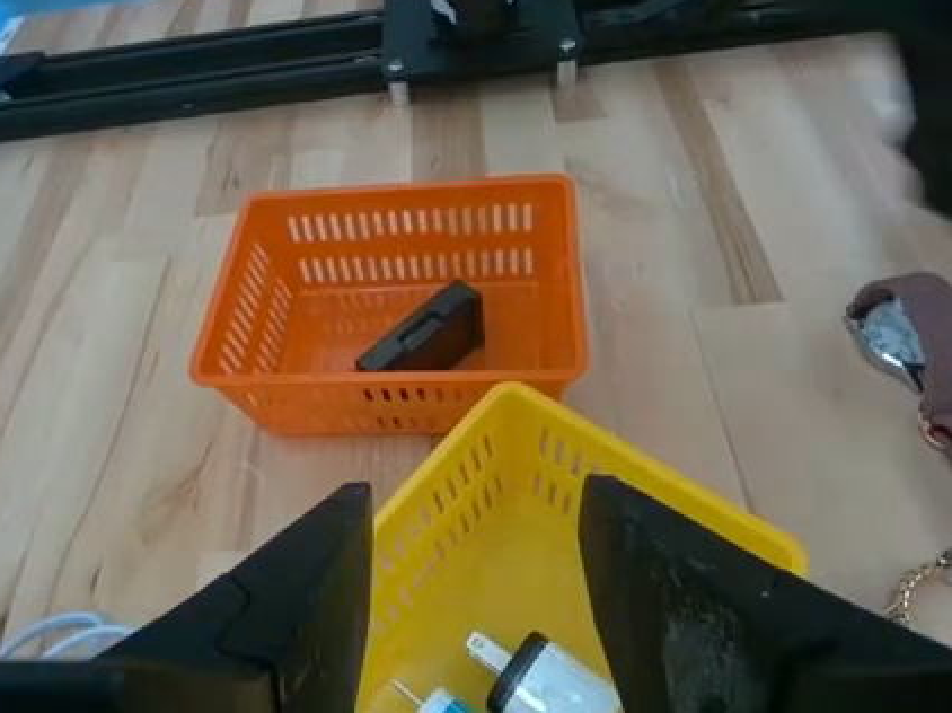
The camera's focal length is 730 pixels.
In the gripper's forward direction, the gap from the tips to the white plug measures 8.1 cm.
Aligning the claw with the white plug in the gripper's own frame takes 2.8 cm to the right and 10.9 cm down.
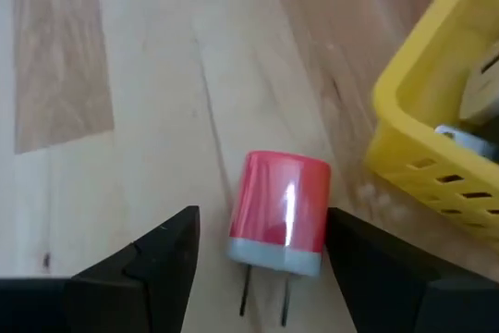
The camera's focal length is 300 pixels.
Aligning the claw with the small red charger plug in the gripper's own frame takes 0.3 cm to the right and 1.2 cm up.
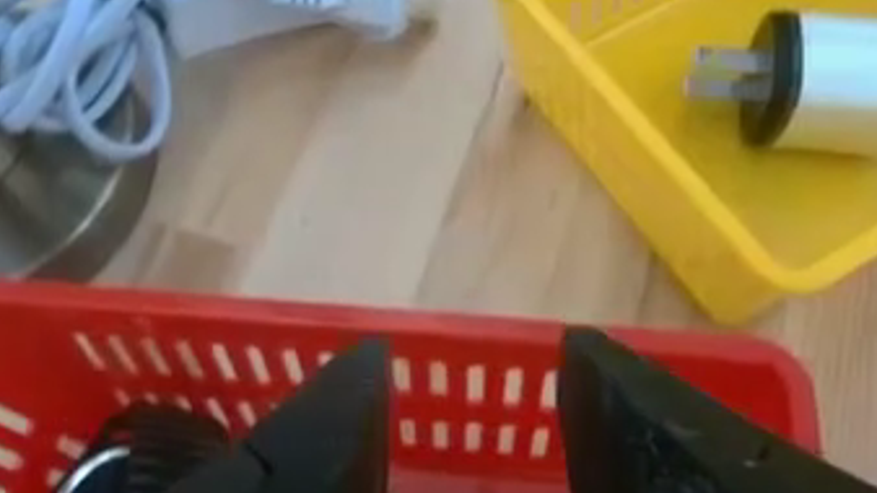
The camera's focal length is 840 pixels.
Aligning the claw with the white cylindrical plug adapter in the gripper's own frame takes 9.1 cm to the right and 1.9 cm up.
